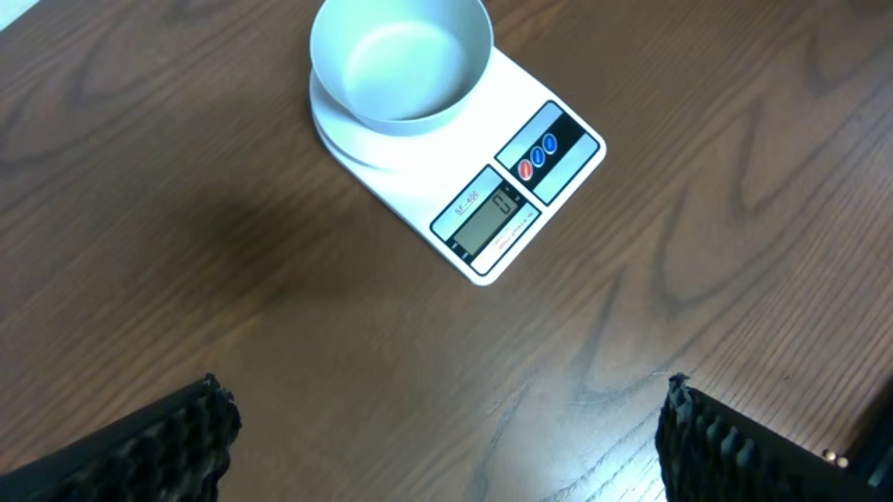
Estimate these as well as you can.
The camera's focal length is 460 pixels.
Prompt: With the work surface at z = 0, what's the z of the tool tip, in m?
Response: 0.242

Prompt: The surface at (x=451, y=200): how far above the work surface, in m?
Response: 0.022

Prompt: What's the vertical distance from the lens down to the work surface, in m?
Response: 0.342

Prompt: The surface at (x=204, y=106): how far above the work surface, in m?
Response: 0.000

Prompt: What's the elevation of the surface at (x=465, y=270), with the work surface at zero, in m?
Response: 0.016

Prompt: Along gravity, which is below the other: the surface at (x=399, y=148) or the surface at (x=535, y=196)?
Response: surface at (x=535, y=196)

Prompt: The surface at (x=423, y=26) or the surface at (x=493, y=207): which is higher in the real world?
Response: surface at (x=423, y=26)

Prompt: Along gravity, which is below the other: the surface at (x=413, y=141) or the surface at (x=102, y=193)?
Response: surface at (x=102, y=193)

